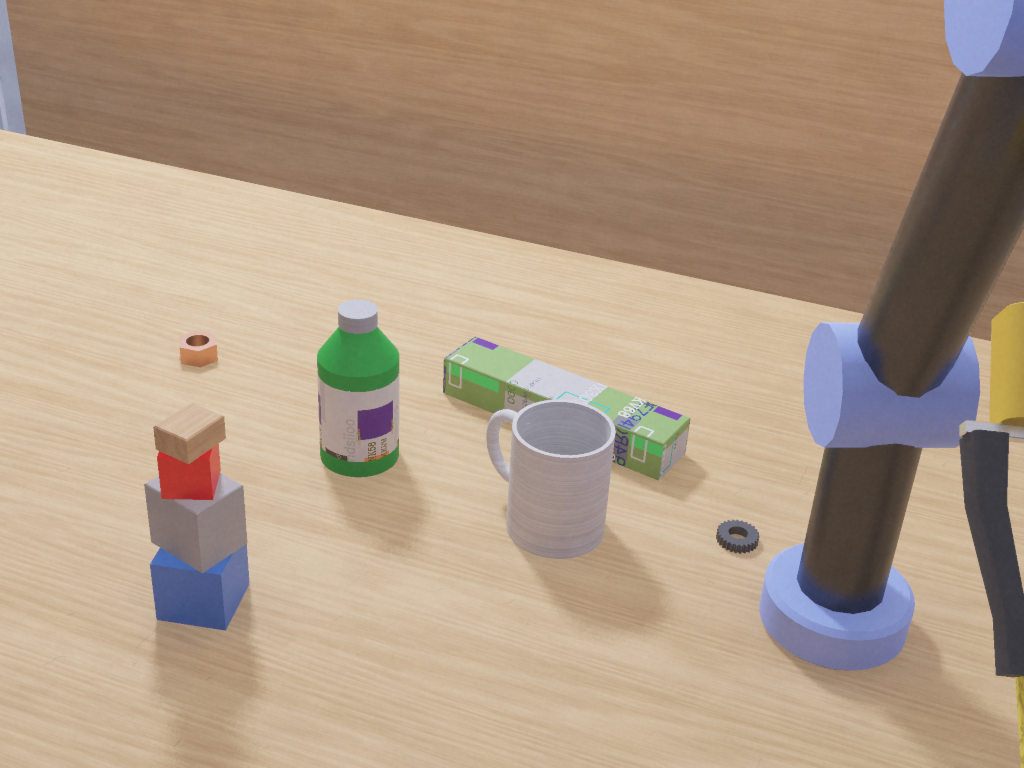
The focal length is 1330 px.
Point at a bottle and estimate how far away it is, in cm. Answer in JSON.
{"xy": [358, 394], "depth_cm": 100.5}
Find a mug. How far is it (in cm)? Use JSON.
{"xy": [555, 485], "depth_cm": 93.9}
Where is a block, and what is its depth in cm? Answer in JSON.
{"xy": [189, 433], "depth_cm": 82.4}
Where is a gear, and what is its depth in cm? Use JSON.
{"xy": [735, 542], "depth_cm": 98.9}
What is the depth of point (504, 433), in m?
1.109
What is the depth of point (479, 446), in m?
1.091
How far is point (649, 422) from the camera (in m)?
1.067
